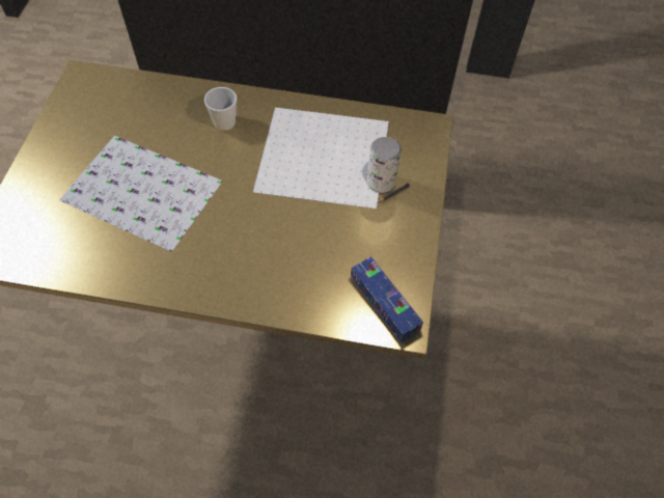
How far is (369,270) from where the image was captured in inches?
53.00

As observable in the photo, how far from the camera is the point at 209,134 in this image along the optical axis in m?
1.574

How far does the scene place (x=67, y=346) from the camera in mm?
2214

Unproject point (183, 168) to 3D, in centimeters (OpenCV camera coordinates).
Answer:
(-34.3, -18.5, 152.0)

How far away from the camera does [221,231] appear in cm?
143.3

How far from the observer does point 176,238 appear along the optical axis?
4.666ft

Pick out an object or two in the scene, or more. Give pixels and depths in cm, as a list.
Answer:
- can (383, 164): 140.1 cm
- box (386, 299): 131.3 cm
- cup (221, 102): 157.6 cm

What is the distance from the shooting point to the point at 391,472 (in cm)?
201.9

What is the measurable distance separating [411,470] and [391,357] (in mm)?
370

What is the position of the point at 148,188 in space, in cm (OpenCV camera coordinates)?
(-41.3, -13.7, 148.9)

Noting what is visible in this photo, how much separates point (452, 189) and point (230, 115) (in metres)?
1.259

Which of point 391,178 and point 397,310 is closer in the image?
point 397,310

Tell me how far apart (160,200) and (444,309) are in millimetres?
1185

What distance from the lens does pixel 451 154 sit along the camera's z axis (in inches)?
105.12

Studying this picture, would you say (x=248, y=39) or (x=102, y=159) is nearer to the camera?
(x=102, y=159)

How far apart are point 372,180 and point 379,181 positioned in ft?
0.054

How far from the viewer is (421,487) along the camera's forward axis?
199.9 centimetres

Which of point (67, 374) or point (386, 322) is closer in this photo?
point (386, 322)
